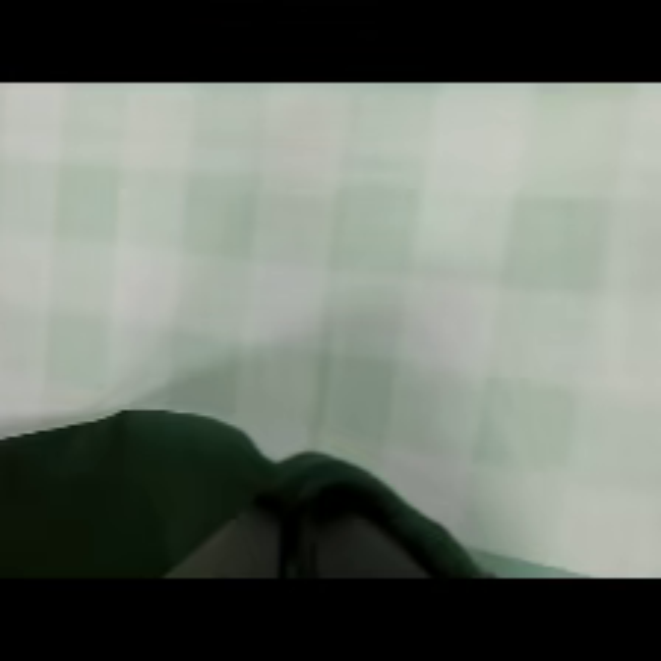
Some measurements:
Distance of the surface at (396, 553) from the lens (inches)? Tell me briefly.

Looks like 5.6in.

Distance of the surface at (500, 532) from the lens (inches)? Tell me briefly.

Looks like 11.7in.

Distance of the surface at (208, 128) from the lens (inches)? Tell me briefly.

Looks like 12.9in.

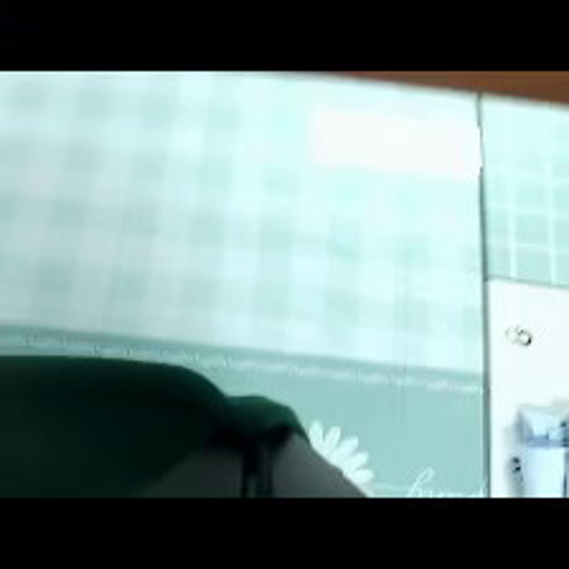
Distance of the surface at (242, 453) from the lens (inches)? Tell me briefly.

Looks like 6.3in.

Distance of the surface at (425, 222) from the lens (inches)? Tell me briefly.

Looks like 27.2in.

Distance of the surface at (361, 184) from the lens (inches)? Tell me briefly.

Looks like 27.5in.

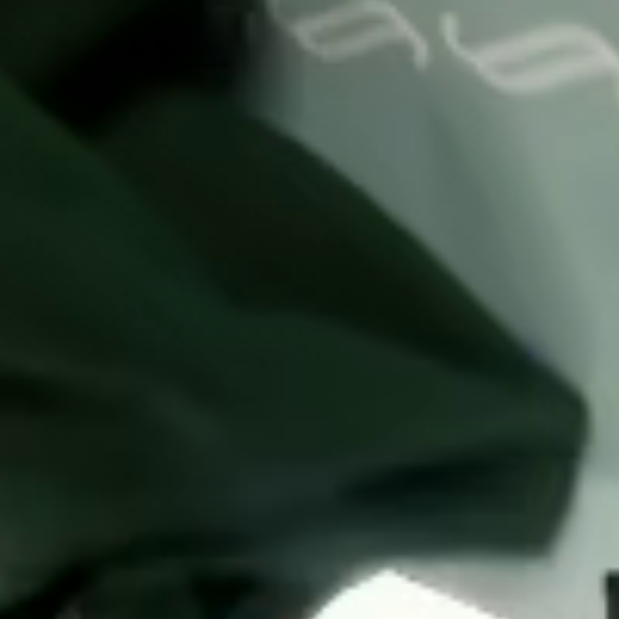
Distance of the surface at (541, 473) from the lens (inches)? Tell me briefly.

Looks like 8.0in.

Distance of the surface at (188, 164) from the lens (inches)? Tell me briefly.

Looks like 8.3in.

Distance of the surface at (529, 256) from the lens (inches)? Tell me briefly.

Looks like 7.8in.

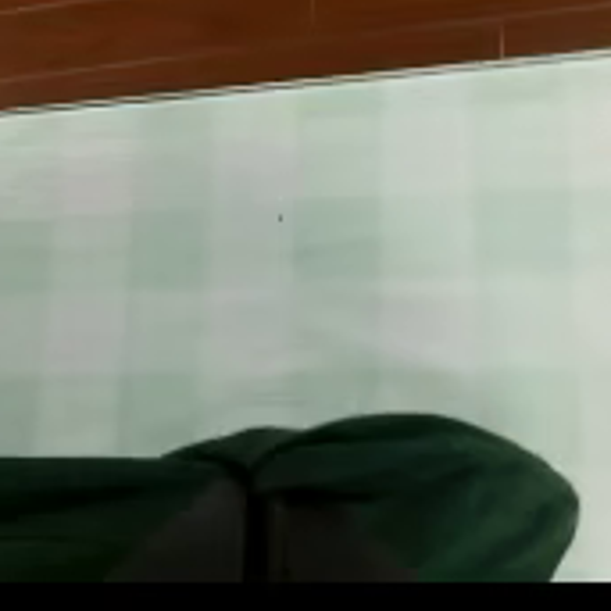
Distance of the surface at (527, 226) from the lens (inches)? Tell me briefly.

Looks like 13.5in.

Distance of the surface at (323, 187) from the lens (inches)? Tell me briefly.

Looks like 14.4in.

Distance of the surface at (130, 180) from the lens (inches)? Tell me briefly.

Looks like 15.1in.

